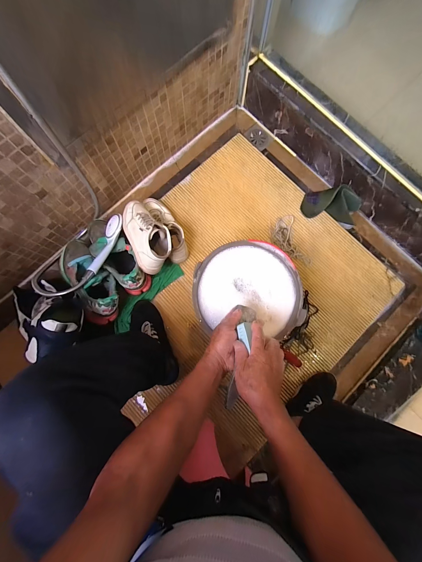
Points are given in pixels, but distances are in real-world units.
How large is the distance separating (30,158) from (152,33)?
384 millimetres

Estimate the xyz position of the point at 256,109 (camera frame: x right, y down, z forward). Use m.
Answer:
(0.173, -0.654, 0.916)

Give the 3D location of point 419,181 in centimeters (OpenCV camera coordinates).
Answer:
(62.8, -30.0, 72.4)

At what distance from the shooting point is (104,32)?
18.21 inches

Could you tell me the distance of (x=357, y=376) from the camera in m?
0.777

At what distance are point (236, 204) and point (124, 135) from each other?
0.411 meters

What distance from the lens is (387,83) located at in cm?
104.3

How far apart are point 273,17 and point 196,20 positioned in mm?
358

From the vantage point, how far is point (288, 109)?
0.819 meters

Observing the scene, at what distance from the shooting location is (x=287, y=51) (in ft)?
3.486

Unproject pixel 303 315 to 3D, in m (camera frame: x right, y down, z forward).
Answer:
(0.235, 0.087, 0.612)

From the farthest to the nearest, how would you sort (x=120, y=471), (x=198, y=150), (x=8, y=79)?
(x=198, y=150) > (x=8, y=79) > (x=120, y=471)

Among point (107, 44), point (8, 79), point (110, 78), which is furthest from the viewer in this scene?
point (110, 78)

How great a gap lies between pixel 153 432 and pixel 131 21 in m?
0.770

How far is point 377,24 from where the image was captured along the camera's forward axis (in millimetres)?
1079

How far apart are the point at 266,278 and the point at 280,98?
636 millimetres

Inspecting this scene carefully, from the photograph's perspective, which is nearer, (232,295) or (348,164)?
(232,295)

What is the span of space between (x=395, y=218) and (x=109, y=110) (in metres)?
0.900

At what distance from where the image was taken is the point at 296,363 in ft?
2.478

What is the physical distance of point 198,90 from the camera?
0.765 m

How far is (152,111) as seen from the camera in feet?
2.290

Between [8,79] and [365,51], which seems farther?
[365,51]

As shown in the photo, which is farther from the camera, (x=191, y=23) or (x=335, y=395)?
(x=335, y=395)
